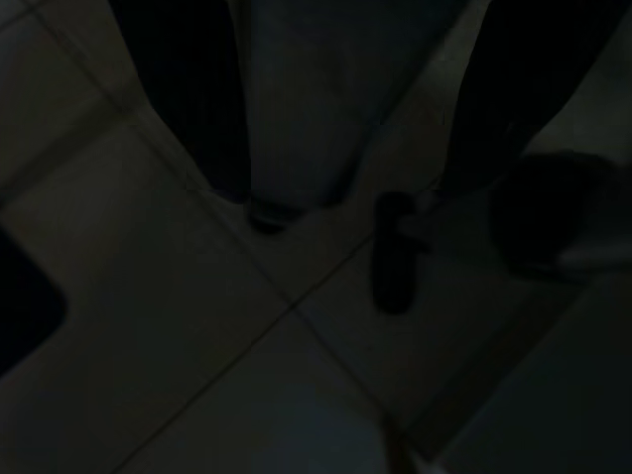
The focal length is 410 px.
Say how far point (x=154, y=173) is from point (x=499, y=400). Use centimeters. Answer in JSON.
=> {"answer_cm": 61.0}
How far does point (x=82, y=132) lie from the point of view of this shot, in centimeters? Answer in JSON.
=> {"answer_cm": 58.5}
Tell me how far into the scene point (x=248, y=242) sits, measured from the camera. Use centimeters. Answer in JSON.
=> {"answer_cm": 62.3}
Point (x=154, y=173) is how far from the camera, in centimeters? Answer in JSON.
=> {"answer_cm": 61.8}
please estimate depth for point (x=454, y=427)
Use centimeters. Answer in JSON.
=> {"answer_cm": 60.3}
